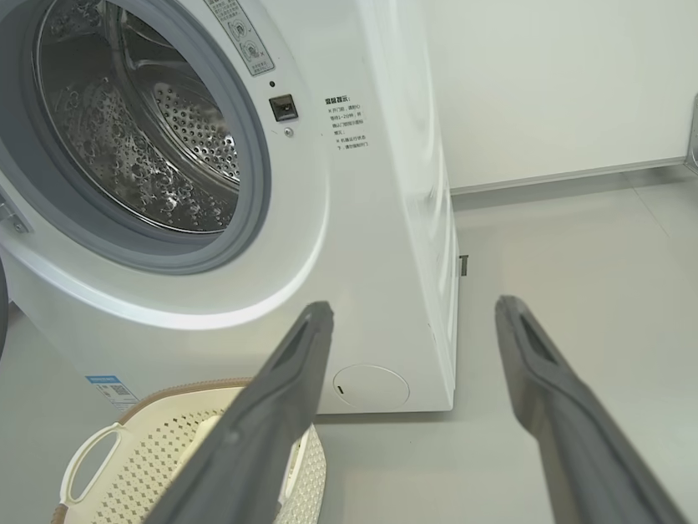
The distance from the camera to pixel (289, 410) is 3.1 in.
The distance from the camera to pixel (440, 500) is 19.4 in.
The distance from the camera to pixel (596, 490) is 2.3 in.
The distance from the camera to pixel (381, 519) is 19.7 in.
